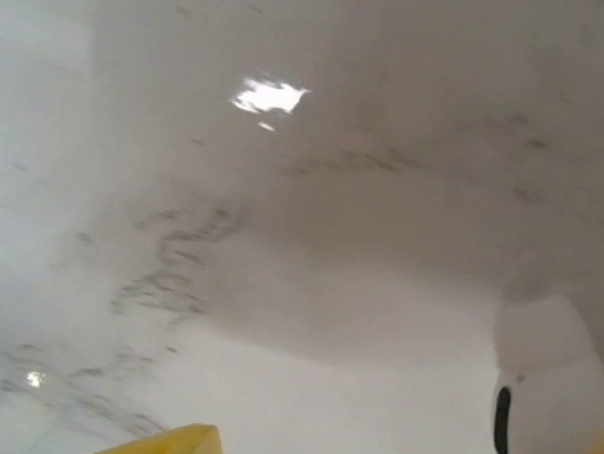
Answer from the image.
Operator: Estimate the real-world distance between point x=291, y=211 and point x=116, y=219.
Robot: approximately 3.3 centimeters
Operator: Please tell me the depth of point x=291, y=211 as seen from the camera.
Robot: approximately 8.5 centimeters
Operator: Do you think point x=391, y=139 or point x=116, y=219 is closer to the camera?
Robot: point x=391, y=139
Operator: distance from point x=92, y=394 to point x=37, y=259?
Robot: approximately 4.0 centimeters
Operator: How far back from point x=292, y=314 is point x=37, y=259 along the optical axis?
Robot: approximately 2.1 centimeters
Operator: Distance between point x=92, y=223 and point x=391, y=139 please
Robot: approximately 5.7 centimeters
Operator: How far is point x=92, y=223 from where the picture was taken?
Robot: approximately 10.5 centimeters
